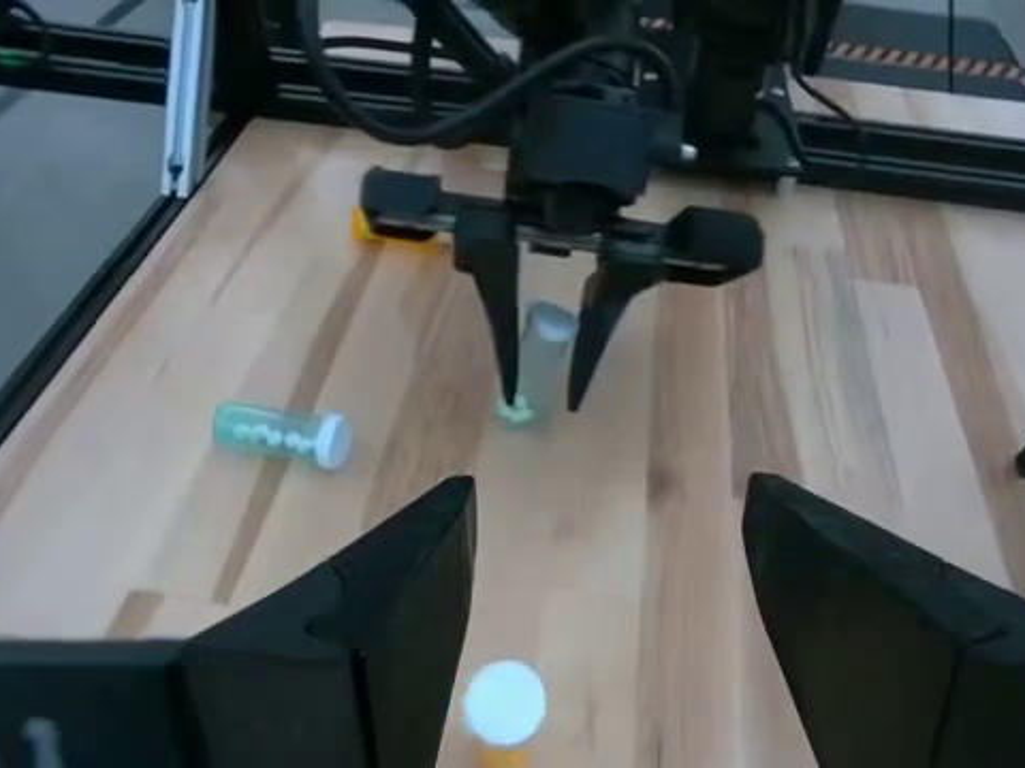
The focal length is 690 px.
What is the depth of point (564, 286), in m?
0.437
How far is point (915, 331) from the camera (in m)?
0.431
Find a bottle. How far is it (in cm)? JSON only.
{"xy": [257, 429], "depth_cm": 33.2}
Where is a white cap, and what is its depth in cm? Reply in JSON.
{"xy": [505, 694], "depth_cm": 22.1}
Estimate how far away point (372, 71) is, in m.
0.552
